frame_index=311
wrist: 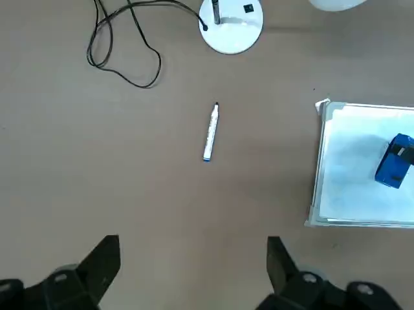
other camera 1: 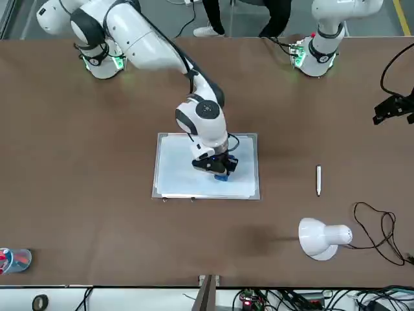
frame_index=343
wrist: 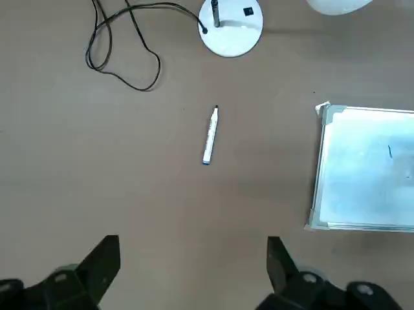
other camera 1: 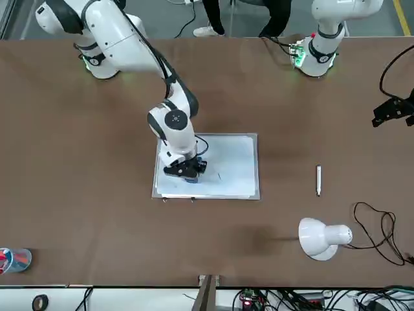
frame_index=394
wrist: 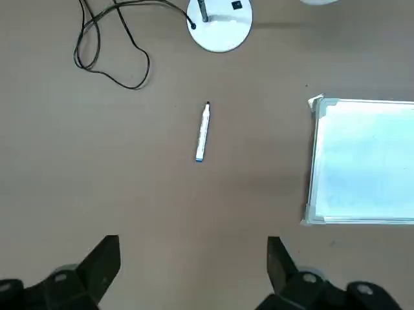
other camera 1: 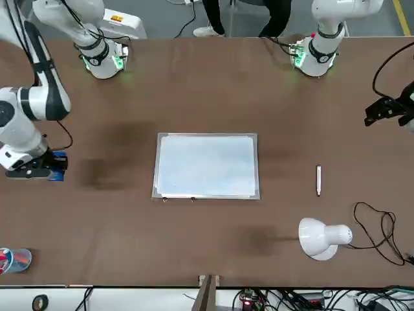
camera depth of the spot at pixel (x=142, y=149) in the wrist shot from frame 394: 57.5 cm
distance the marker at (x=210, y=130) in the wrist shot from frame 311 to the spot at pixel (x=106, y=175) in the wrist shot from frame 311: 26.9 cm
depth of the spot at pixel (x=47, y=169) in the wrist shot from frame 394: 57.7 cm
